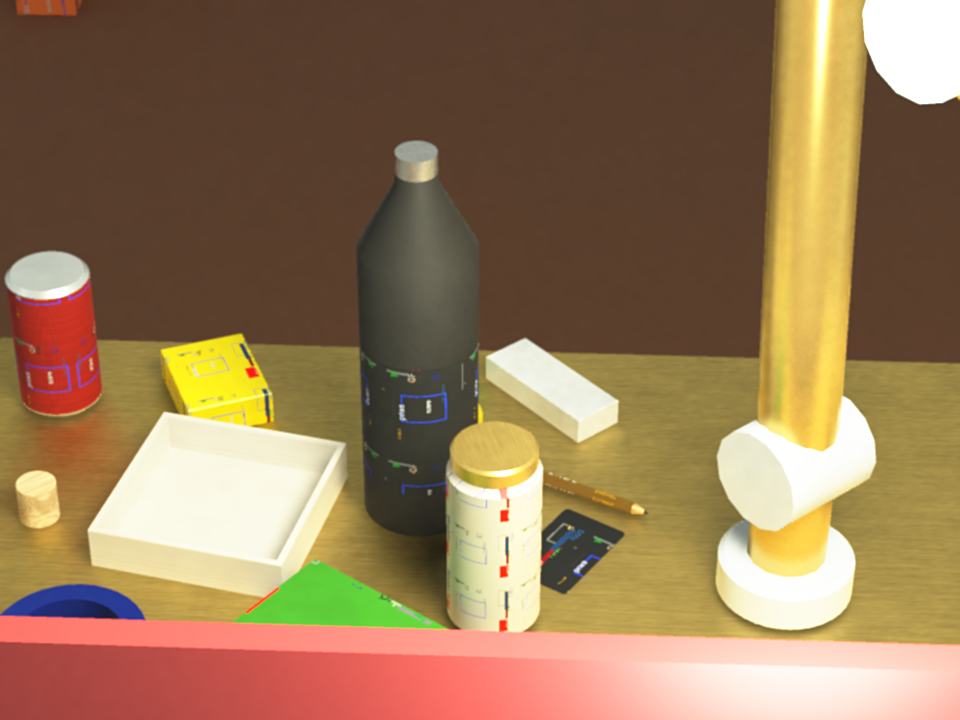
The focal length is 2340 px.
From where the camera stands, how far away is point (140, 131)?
415.2 cm

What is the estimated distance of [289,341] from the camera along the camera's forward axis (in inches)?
142.50

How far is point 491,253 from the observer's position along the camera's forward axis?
3.827m

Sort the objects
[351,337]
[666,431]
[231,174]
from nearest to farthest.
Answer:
[666,431]
[351,337]
[231,174]

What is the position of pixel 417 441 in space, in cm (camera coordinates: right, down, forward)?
(-4.6, 6.0, 172.3)

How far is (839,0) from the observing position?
143.5cm

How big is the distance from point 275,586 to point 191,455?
0.613ft

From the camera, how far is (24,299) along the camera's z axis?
6.005 feet

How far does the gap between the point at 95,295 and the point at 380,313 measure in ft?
6.976

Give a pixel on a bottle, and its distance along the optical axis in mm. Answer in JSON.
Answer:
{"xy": [415, 344], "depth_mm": 1673}

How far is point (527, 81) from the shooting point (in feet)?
14.130

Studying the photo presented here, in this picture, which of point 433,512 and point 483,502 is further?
point 433,512

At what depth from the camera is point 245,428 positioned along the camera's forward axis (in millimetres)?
1830

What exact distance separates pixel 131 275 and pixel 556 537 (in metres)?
2.109

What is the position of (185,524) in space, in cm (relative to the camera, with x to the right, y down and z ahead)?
(-22.4, 12.5, 178.1)

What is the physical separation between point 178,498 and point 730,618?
0.436m

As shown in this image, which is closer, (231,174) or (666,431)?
(666,431)

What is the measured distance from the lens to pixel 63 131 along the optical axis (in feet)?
13.618

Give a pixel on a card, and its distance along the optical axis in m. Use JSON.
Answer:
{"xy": [573, 549], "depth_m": 1.762}
